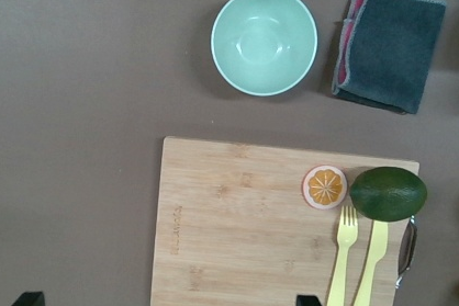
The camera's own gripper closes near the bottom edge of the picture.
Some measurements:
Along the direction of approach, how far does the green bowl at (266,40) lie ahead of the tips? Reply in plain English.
About 14.5 inches along the axis.

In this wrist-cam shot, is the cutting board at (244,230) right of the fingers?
Yep

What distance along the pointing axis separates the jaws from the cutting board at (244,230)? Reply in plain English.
Around 15.1 inches forward.

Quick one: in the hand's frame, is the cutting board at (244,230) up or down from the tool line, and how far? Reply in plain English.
Move 3.5 inches down.

